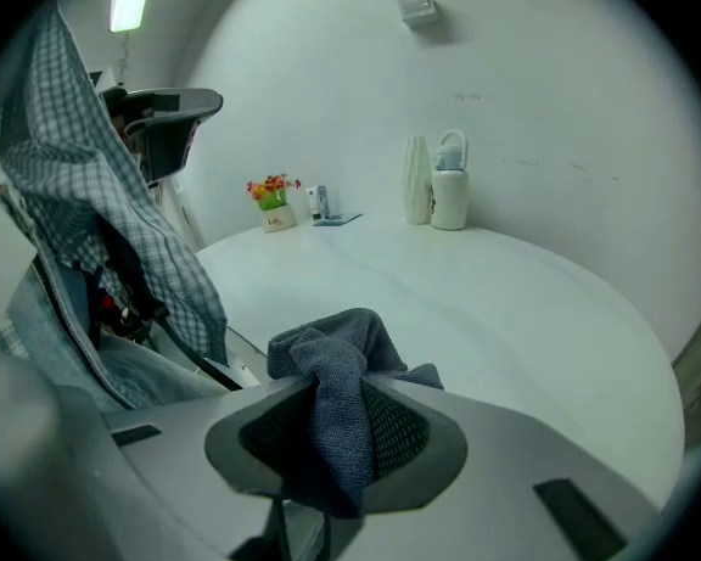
Which is farther from the spot the photo was taken from, pixel x=357, y=424 or pixel x=353, y=363? Answer in a sentence. Pixel x=353, y=363 lies farther out.
Is the dark blue-grey terry cloth located at x=342, y=352 more distant from the camera than 20 centimetres? No.
Tell me which of pixel x=342, y=351 and pixel x=466, y=140 sits nearer to the lens. Tell me briefly. Pixel x=342, y=351, by the look of it.
From the camera's point of view, is pixel x=302, y=354 or pixel x=334, y=414 farther away? Answer in a sentence. I'd go with pixel x=302, y=354.
How far away from the viewer does pixel x=355, y=386 sit? [centimeters] Tell me briefly. Looks like 9.1 centimetres.
How distant is the dark blue-grey terry cloth located at x=342, y=352 from pixel x=353, y=363? [centimeters] Tell me briefly. Approximately 0.9 centimetres.
